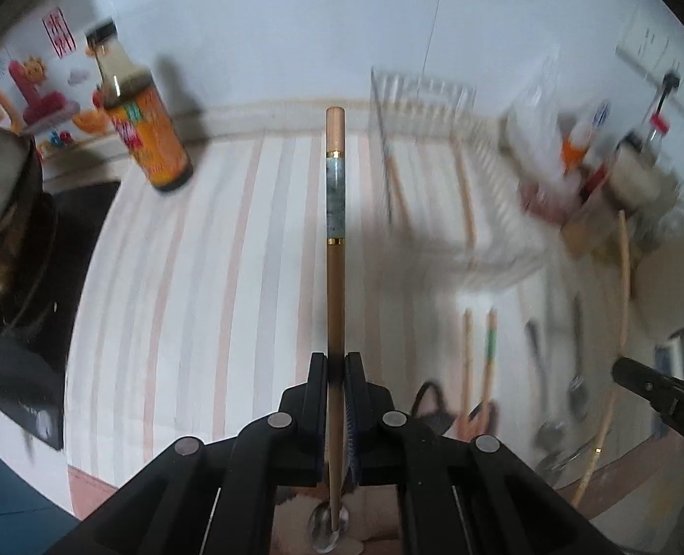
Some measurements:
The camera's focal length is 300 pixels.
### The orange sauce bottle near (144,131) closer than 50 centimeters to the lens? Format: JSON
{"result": true}

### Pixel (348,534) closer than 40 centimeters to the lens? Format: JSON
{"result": true}

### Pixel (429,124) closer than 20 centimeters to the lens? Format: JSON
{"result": false}

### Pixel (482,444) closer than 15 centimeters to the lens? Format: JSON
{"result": true}

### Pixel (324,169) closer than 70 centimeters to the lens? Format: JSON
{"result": true}

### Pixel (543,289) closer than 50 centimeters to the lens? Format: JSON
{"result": true}

